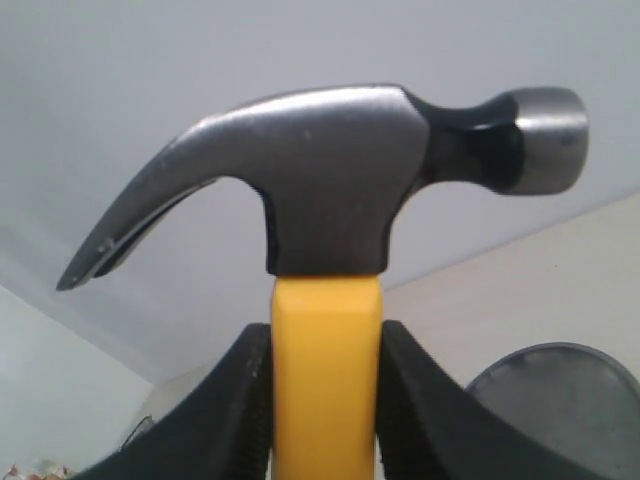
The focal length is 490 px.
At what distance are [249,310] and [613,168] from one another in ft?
2.377

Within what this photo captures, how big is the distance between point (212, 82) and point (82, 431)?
4.539 feet

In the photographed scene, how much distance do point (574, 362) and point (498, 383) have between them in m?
0.074

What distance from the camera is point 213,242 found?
2.936 ft

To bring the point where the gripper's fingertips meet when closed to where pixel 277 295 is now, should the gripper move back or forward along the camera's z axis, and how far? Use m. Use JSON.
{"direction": "back", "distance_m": 0.023}

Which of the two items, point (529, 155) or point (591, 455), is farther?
point (591, 455)

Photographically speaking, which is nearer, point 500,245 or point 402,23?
point 402,23

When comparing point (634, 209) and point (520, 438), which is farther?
point (634, 209)

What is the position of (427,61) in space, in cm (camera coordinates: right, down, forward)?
(10.9, -15.8, 49.4)

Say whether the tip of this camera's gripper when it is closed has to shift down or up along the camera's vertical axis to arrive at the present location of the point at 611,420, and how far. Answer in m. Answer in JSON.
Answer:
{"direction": "down", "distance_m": 0.108}

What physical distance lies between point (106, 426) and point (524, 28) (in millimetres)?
1655

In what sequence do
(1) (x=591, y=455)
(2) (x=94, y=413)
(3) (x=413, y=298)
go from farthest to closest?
(2) (x=94, y=413) > (3) (x=413, y=298) > (1) (x=591, y=455)

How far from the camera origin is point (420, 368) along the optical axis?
92 mm

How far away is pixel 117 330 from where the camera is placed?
57.63 inches

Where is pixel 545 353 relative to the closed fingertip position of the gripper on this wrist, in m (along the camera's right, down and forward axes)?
(0.194, 0.081, 0.309)

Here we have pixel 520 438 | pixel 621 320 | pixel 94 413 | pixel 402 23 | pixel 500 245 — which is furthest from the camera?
pixel 94 413

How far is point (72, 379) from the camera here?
1566 mm

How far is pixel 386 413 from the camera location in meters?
0.102

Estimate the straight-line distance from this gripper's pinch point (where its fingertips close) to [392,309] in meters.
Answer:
0.669

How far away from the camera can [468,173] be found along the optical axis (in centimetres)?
9.5

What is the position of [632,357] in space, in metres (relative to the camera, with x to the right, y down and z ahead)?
(0.239, 0.104, 0.378)

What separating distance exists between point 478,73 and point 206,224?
539mm

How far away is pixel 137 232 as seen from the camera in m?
0.100

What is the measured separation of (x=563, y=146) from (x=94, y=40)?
696mm

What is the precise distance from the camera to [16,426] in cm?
148.0

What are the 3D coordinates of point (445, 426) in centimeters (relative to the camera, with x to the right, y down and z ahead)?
(1.9, 3.1, 7.3)

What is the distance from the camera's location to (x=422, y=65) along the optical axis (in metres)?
0.500
